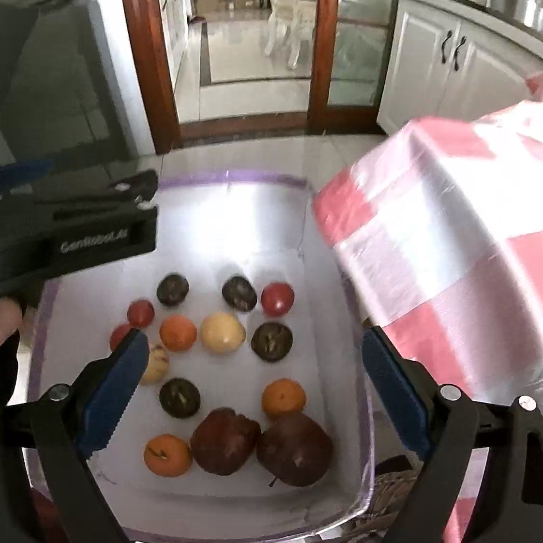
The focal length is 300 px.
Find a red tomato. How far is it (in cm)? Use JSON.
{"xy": [277, 298], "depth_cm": 31.5}
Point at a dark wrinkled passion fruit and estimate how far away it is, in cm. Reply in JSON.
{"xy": [271, 342], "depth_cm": 29.2}
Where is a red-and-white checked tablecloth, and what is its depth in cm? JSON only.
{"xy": [496, 270], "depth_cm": 10.3}
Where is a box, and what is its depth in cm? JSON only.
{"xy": [366, 415], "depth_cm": 16.6}
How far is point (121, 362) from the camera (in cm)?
8.7
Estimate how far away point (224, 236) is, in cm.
36.9
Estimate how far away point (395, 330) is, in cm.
14.1
